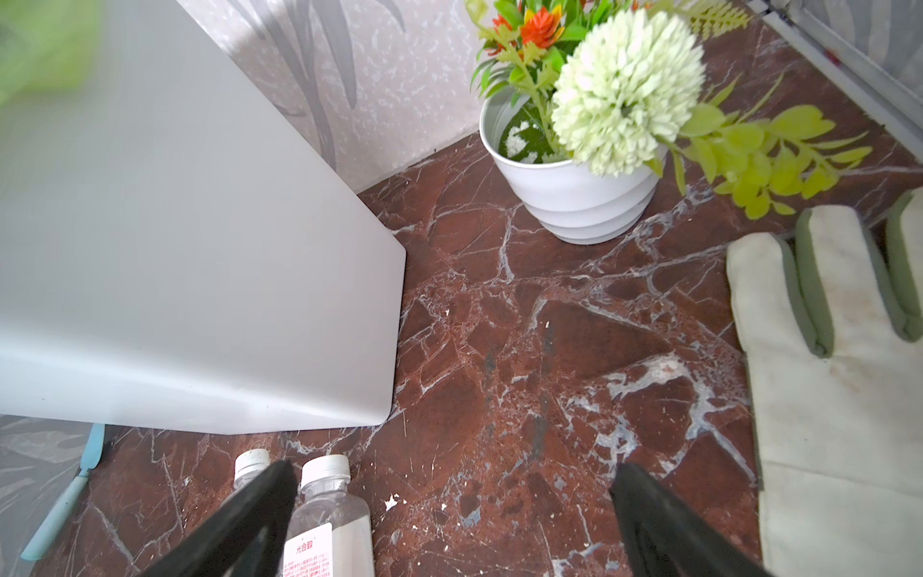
> As seen in the picture, which way should the gripper move horizontally to close the gap between itself and the white glove?
A: right
B: left
A
> would the white cap at <251, 461> travel farther from the camera or closer to it on its way to the white glove?
A: farther
B: closer
B
> Tell me: which way should the gripper move sideways to line up with the white cap at <251, 461>, left or right?
A: right
B: left
B
